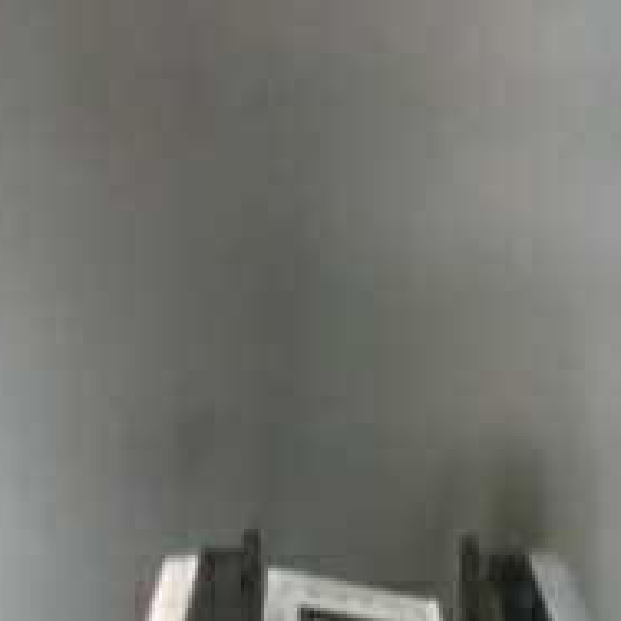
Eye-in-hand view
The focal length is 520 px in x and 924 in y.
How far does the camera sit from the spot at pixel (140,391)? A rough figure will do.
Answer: 7in
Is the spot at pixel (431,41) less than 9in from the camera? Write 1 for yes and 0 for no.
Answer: 1
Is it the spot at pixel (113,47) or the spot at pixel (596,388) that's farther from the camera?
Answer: The spot at pixel (596,388)
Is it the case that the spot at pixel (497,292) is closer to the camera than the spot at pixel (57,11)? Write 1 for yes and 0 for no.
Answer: 0
